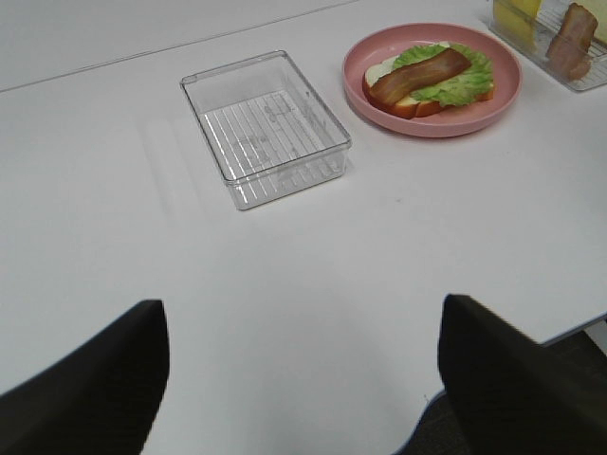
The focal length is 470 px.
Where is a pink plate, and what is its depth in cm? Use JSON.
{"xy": [386, 43], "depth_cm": 62.9}
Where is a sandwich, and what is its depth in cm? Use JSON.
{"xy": [432, 78], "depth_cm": 54.6}
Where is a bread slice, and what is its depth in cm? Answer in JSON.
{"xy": [408, 108], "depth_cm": 53.3}
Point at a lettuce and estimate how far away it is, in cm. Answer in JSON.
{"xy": [460, 90], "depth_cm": 53.9}
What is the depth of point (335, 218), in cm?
45.9
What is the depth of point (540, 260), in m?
0.42
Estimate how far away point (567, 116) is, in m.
0.54
